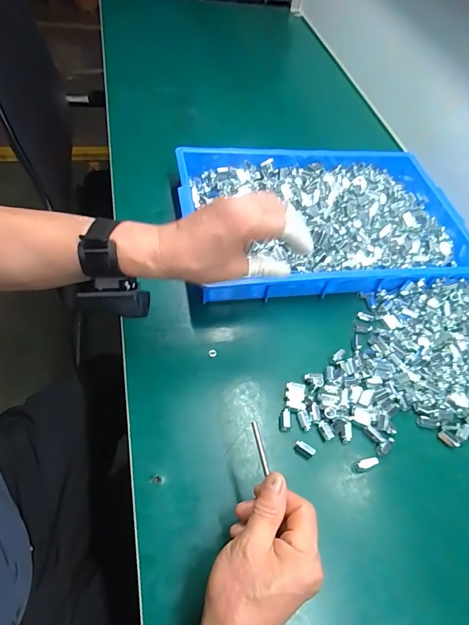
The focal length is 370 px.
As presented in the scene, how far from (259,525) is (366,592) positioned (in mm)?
140

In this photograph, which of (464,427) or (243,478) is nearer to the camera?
(243,478)

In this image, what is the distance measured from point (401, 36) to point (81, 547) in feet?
3.428

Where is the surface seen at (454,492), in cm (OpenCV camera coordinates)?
(23.4, 19.3, 37.1)

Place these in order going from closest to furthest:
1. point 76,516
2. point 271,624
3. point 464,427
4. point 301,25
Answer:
1. point 271,624
2. point 464,427
3. point 76,516
4. point 301,25

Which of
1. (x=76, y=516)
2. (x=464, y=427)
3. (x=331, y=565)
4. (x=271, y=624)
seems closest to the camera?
(x=271, y=624)

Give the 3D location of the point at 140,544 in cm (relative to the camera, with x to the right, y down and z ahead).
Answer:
(-8.4, 20.8, 30.5)

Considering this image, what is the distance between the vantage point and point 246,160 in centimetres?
63.3

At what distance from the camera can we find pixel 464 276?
526mm

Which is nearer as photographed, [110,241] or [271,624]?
[271,624]

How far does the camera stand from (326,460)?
37.7cm

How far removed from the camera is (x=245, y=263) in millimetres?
359

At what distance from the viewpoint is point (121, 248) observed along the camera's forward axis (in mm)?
345

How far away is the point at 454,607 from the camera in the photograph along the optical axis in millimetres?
304

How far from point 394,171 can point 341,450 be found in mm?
538

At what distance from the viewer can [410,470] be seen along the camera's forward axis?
37.9 cm

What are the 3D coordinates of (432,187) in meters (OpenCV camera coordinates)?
(0.333, -0.203, 0.649)

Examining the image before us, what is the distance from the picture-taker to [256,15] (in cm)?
112.5

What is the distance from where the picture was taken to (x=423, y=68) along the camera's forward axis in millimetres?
764

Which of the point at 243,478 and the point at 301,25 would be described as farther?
the point at 301,25

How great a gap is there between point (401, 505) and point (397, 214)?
419 millimetres

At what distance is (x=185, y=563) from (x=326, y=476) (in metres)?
0.162

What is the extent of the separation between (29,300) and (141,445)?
0.976 meters
